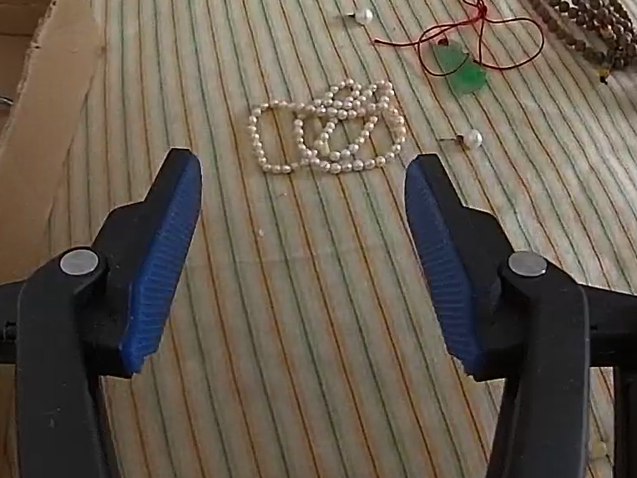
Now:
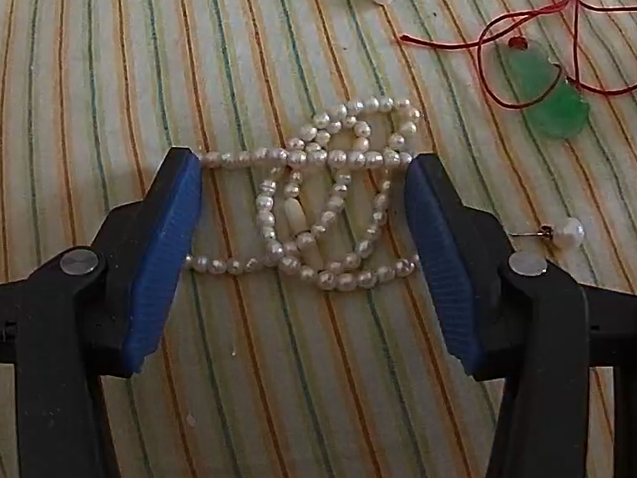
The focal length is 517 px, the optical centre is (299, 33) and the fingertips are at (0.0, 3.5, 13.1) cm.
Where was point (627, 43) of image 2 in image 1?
[517, 40]
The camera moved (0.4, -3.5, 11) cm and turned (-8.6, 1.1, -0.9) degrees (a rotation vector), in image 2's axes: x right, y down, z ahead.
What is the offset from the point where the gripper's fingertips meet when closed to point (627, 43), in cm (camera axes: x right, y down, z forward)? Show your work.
Same point in image 1: (517, 40)
Lens distortion: too large to triangulate
Depth ≈ 14.3 cm
Right of the camera ≈ 10.6 cm
Down from the camera ≈ 0.3 cm
Offset = (right, down, depth) - fingertips = (10.6, 0.3, 14.3) - (0.0, 3.5, 13.1) = (10.6, -3.2, 1.2) cm
Between the fingers? no
